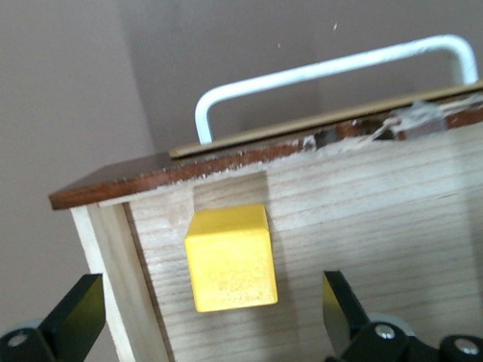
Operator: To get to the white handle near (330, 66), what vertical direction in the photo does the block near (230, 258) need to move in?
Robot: Up.
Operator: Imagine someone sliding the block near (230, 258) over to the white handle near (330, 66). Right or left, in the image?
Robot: Right.
